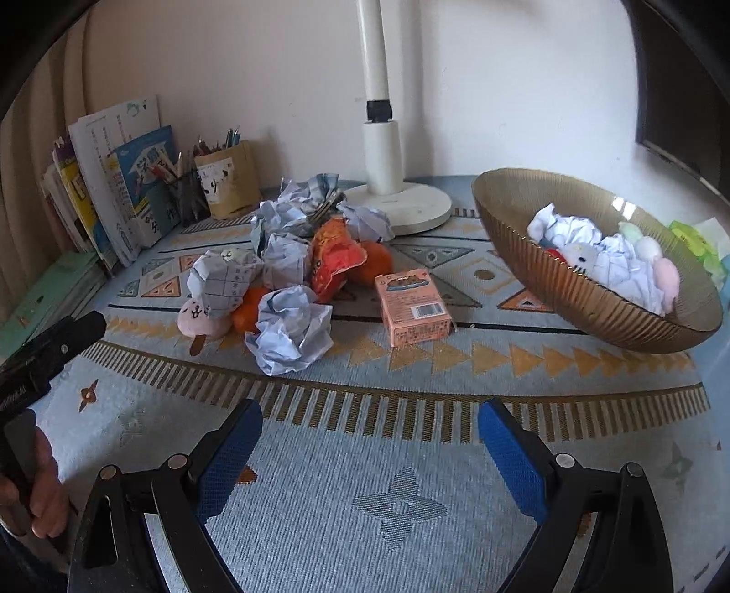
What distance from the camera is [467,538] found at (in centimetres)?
9.6

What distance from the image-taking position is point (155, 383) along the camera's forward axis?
17.5 centimetres

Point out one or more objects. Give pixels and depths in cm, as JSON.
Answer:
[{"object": "pink plush", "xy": [201, 319], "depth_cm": 18.7}, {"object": "gold ribbed bowl", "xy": [589, 292], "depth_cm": 11.3}, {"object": "pink box", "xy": [413, 308], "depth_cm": 18.0}, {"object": "orange snack packet", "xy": [336, 260], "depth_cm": 19.0}, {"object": "white cat plush", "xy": [580, 261], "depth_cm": 18.2}]

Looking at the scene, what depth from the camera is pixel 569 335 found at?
0.573 feet

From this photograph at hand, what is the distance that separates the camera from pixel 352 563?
0.093 metres

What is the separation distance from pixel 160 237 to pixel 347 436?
0.518 metres

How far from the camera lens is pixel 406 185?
36.5cm

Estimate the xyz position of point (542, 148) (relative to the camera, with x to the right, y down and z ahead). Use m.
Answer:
(0.266, -0.264, 0.306)

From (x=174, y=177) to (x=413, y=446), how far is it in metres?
0.533

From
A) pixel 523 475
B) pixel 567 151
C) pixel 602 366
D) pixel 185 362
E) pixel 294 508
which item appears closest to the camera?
pixel 523 475

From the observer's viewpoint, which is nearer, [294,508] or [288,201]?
[294,508]

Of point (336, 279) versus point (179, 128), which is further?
point (179, 128)

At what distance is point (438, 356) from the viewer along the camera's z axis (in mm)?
176

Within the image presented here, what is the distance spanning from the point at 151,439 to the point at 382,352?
0.582 feet

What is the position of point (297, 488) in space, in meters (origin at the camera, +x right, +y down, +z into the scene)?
(-0.036, 0.085, 0.123)

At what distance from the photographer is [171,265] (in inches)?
12.45

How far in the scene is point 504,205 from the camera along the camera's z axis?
9.74 inches

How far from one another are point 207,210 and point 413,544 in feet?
1.805
